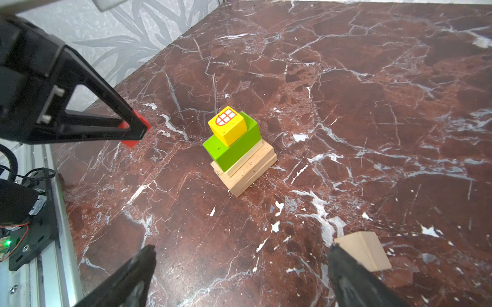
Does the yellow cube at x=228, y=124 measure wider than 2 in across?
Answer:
No.
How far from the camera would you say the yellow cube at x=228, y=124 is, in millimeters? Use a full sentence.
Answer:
The yellow cube at x=228, y=124 appears at a camera distance of 175 mm.
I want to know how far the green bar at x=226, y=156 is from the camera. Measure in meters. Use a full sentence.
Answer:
Relative to the camera, the green bar at x=226, y=156 sits at a depth of 0.190 m.
